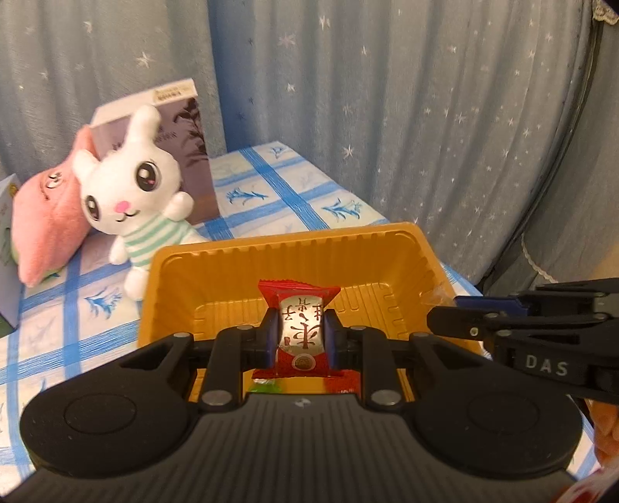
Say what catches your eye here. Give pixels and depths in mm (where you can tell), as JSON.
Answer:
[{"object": "red wrapped candy", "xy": [300, 337], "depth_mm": 133}, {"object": "orange plastic tray", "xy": [387, 248], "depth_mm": 293}, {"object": "white plush rabbit", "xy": [135, 197], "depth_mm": 245}, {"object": "pink plush", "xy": [47, 224]}]

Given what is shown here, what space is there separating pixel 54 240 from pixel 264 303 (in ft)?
0.952

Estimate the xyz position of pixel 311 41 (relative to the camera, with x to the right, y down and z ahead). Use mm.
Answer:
(17, -380, 444)

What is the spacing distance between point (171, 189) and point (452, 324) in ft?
0.901

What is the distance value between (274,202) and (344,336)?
1.112 feet

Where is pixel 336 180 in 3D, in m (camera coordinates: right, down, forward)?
(0.084, -0.159, 0.693)

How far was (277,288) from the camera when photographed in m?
0.157

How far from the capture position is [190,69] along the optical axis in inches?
15.99

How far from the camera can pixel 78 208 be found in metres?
0.295

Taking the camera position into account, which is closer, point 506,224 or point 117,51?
point 117,51

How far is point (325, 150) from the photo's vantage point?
61.2 centimetres

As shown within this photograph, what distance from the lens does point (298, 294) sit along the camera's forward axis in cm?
15.4

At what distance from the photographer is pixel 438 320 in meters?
0.162

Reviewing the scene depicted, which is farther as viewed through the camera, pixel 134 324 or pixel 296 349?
pixel 134 324

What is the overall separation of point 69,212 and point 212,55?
1.155 ft

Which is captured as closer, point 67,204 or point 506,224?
point 67,204

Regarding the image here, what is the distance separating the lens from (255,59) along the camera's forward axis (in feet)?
1.533

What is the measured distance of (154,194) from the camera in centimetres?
25.6
